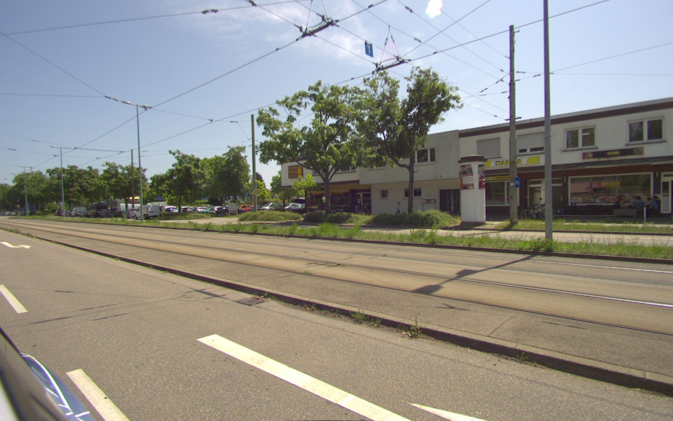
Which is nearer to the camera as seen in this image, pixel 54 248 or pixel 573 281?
pixel 573 281

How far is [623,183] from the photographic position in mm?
23049

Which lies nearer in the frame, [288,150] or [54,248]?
[54,248]

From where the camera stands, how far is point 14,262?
10695 mm

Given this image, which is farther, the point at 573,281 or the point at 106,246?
the point at 106,246

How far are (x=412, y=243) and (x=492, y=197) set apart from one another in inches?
968

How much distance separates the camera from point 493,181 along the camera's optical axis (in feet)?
93.1

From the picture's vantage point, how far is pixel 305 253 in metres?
11.1

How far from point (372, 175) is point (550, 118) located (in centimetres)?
2408

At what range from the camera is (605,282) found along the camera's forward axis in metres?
6.24

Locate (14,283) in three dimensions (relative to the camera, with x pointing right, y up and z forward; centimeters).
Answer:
(-674, -153, 744)

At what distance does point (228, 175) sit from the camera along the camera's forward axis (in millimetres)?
49566

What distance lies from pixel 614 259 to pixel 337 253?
7.10m

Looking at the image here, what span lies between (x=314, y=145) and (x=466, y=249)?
17710 mm

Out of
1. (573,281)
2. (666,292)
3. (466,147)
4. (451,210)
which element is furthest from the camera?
(451,210)

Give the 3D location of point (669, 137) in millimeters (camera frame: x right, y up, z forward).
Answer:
(19425, 4033, 20084)

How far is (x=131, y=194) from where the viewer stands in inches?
2380

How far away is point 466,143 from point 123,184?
2300 inches

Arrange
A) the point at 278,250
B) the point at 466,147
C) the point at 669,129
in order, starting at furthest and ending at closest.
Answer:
the point at 466,147
the point at 669,129
the point at 278,250

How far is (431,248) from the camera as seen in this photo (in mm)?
11232

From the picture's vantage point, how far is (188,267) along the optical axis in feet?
29.3

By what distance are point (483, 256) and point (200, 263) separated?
769cm

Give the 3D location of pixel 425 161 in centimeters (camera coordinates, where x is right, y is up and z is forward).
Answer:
(814, 401, 3037)
